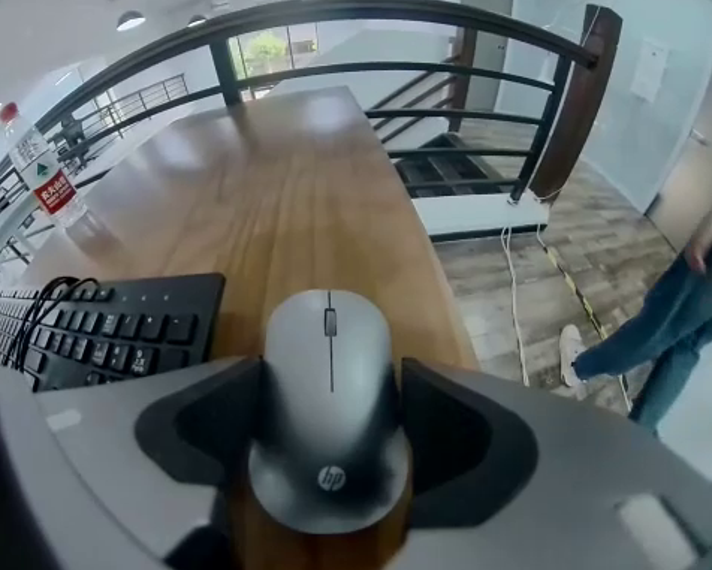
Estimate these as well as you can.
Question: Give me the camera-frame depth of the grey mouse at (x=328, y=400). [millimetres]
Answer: About 81 millimetres.

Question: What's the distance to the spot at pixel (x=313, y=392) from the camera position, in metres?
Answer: Close to 0.08 metres.

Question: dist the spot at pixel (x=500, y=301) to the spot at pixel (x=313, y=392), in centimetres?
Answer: My estimate is 108 centimetres.

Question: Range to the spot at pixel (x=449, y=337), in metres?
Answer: Its depth is about 0.12 metres.

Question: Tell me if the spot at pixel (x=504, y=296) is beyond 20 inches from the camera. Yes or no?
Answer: Yes

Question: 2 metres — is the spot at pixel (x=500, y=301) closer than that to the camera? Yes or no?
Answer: Yes

